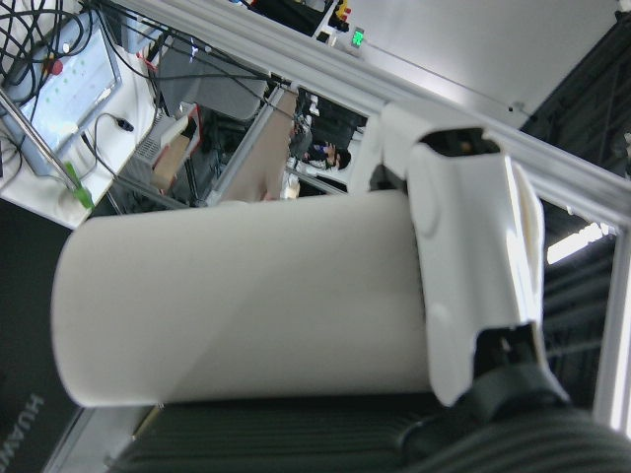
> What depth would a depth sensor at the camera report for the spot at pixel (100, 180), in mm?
1147 millimetres
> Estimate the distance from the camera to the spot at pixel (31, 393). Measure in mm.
584 millimetres
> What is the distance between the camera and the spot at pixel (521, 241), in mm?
89 millimetres
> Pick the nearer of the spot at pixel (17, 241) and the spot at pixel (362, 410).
The spot at pixel (362, 410)
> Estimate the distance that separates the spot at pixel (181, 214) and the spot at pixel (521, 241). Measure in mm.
83 millimetres
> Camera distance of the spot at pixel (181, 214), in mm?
122 millimetres
